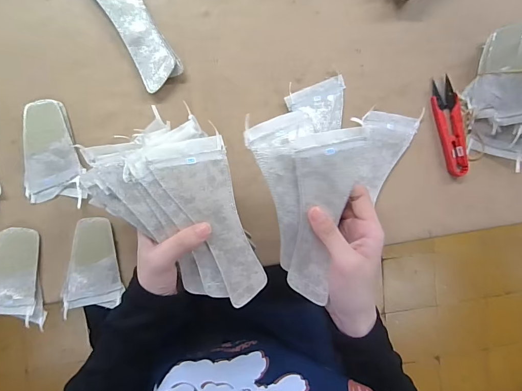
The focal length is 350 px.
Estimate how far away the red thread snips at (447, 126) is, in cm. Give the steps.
Edges: (445, 74), (462, 177)
True span: about 12.2 cm
Apparent span = sqrt((462 - 445)^2 + (177 - 74)^2) = 104 px
Depth = focal length * true span / apparent span = 350 * 12.2 / 104 = 41.1 cm
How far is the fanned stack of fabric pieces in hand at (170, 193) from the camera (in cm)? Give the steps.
Edges: (76, 145), (249, 301)
True span: about 20.8 cm
Apparent span = sqrt((249 - 76)^2 + (301 - 145)^2) = 233 px
Depth = focal length * true span / apparent span = 350 * 20.8 / 233 = 31.2 cm
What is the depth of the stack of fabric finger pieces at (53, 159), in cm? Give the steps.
Edges: (48, 99), (52, 199)
True span: about 10.2 cm
Apparent span = sqrt((52 - 48)^2 + (199 - 99)^2) = 100 px
Depth = focal length * true span / apparent span = 350 * 10.2 / 100 = 35.7 cm
